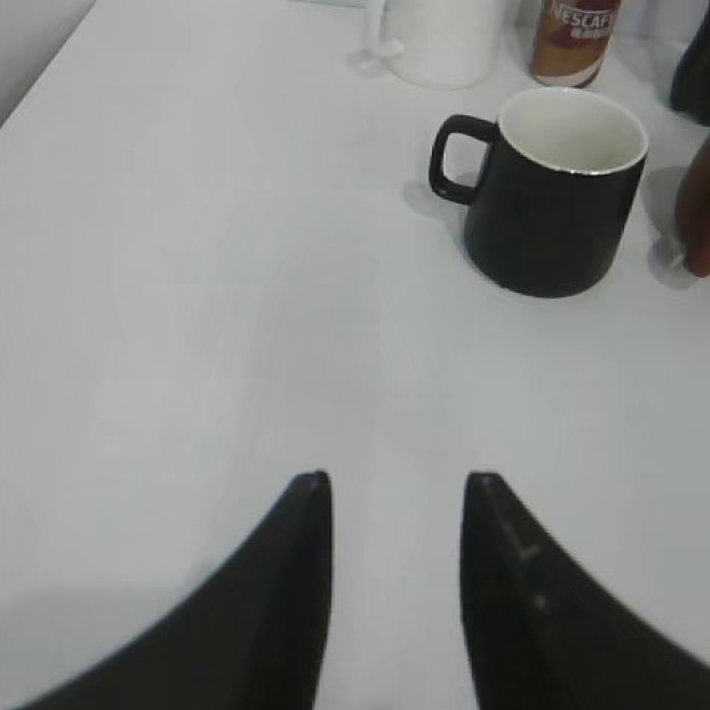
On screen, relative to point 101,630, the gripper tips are higher.
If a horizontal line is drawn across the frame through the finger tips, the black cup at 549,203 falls above it.
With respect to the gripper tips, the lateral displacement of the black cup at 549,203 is 8 centimeters to the right.
